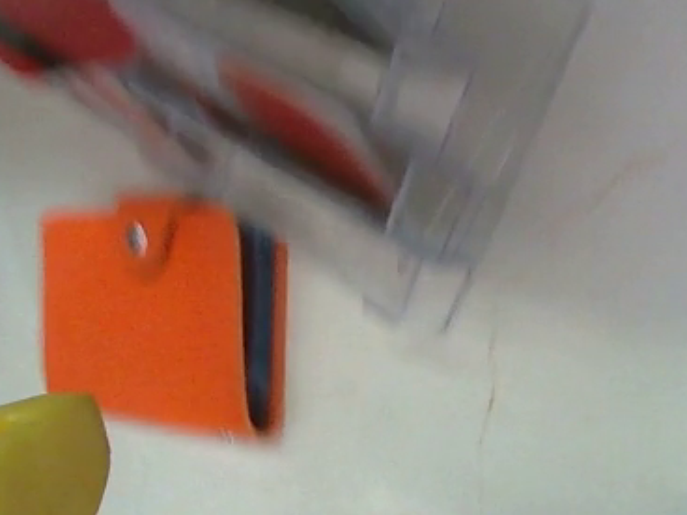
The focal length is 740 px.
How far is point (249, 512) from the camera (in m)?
0.241
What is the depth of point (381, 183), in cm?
17.1
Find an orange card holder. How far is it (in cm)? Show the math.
Position in the image: (165, 297)
Edge pixels: (164, 196), (164, 424)
Apparent size = 424 − 196 = 228 px
True size ≈ 7.6 cm
Depth = focal length × true size / apparent size = 740 × 7.6 / 228 = 24.7 cm
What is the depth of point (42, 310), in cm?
27.1
